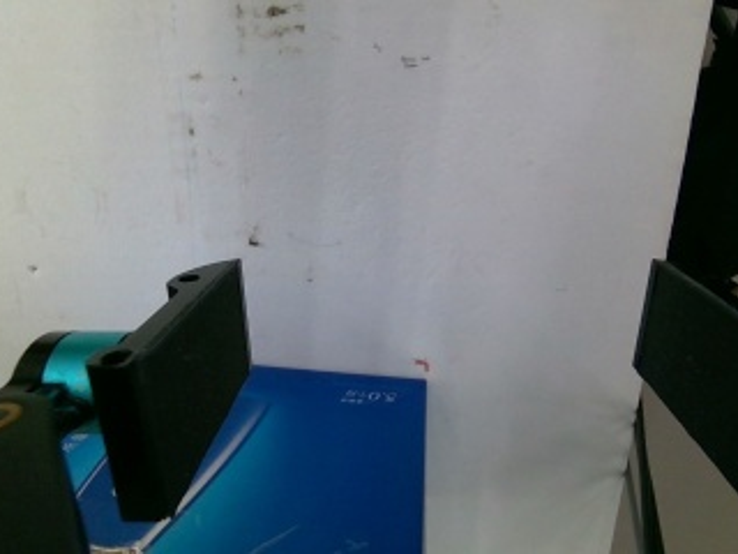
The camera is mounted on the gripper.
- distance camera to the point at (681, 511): 103.4 cm
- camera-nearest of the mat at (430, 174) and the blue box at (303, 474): The blue box
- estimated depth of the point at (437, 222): 30.9 cm
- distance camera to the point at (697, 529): 104.6 cm
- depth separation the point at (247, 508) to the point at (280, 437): 5.2 cm
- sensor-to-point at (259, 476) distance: 23.8 cm
